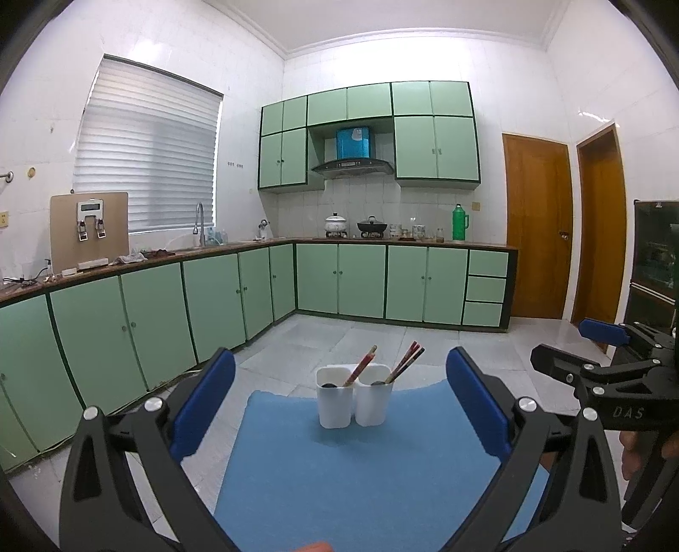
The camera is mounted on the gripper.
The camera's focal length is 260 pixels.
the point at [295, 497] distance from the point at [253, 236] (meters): 2.72
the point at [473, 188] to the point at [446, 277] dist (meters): 0.98
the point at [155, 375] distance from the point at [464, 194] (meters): 3.02
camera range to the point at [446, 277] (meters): 2.13
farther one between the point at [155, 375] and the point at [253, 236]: point at [253, 236]
